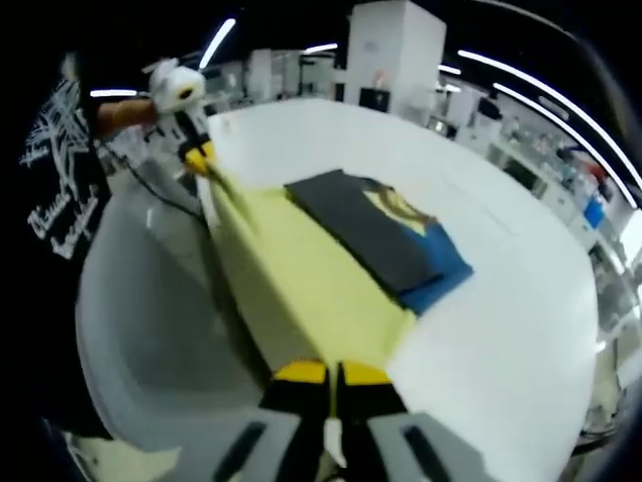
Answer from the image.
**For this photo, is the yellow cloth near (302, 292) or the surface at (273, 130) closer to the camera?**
The nearer one is the yellow cloth near (302, 292).

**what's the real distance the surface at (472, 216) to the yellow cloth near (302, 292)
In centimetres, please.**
They're about 41.3 centimetres apart.

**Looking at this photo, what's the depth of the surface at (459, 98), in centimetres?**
158.9 centimetres.

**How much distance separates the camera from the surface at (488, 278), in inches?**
Approximately 10.2 inches.

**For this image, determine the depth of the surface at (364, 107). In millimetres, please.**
2331 millimetres from the camera.

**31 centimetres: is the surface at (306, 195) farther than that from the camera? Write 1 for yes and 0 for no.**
1

